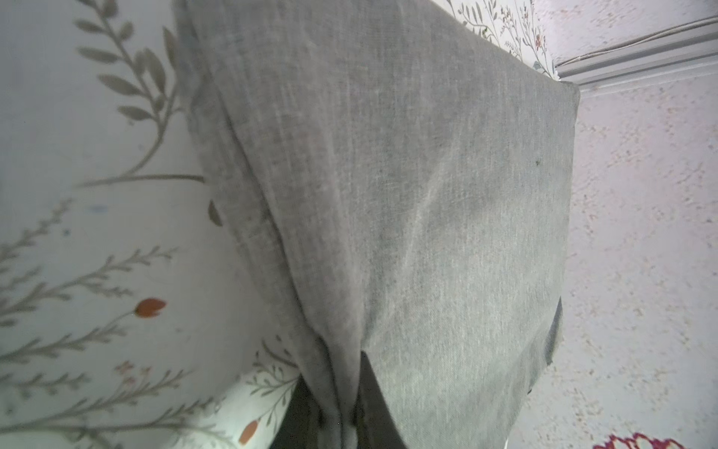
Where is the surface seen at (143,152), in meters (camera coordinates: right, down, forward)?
(-0.051, -0.016, 0.063)

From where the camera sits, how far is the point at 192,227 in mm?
69

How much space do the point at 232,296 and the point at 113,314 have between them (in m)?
0.03

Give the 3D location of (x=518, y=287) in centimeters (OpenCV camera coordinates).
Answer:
(13.1, 4.6, 18.9)

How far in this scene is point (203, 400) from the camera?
77mm

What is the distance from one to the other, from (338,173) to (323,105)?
1.9 cm

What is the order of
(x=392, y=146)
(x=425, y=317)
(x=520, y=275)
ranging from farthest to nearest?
(x=520, y=275), (x=425, y=317), (x=392, y=146)

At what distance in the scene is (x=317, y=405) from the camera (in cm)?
7.7

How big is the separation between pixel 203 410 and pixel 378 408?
54 mm

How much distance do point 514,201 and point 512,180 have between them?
0.55 inches

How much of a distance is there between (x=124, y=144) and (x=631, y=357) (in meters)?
0.54

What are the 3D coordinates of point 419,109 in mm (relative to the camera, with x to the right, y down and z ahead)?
(29, -42, 99)

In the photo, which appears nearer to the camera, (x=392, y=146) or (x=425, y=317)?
(x=392, y=146)

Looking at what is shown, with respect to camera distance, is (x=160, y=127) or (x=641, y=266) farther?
(x=641, y=266)

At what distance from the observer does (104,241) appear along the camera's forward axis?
0.198 feet

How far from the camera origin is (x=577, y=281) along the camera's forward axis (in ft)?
1.23

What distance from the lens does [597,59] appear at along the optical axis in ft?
1.20

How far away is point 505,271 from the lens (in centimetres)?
17.0

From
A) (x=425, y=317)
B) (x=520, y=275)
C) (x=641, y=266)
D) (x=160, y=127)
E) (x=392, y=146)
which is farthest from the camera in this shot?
(x=641, y=266)

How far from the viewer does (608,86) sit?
374 millimetres

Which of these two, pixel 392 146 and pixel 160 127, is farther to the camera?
pixel 392 146

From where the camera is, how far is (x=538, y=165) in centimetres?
19.9

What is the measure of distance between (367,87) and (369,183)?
0.096ft
